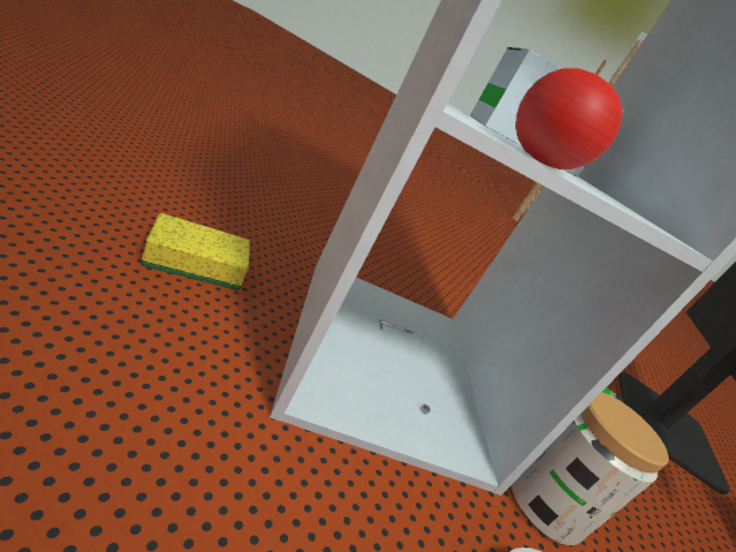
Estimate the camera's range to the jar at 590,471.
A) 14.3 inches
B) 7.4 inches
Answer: A
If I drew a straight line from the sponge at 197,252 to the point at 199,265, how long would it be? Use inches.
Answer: 0.6 inches.
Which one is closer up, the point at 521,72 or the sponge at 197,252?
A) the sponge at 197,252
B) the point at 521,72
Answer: B
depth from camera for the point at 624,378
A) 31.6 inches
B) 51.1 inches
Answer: A
